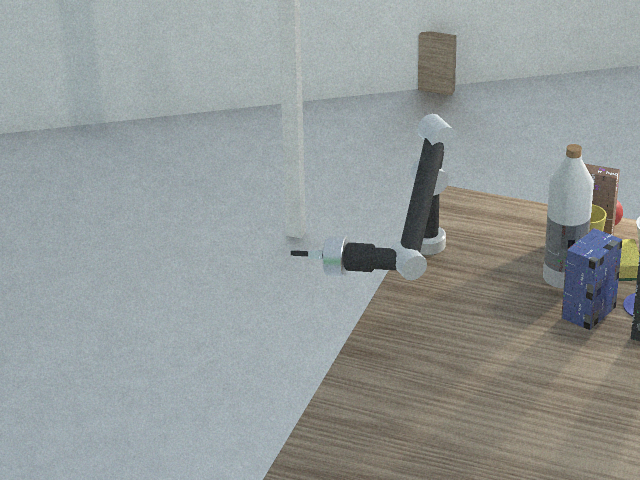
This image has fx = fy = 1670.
does the bottle located at [566, 213] exceed 2 m in distance from the camera
Reply YES or NO. YES.
Estimate the camera's range to the surface at [571, 154]. (Unit: metres) Leave out the unit. 3.31
Estimate the camera's range to the box located at [591, 278]. (Unit: metres) Leave out the unit. 3.26
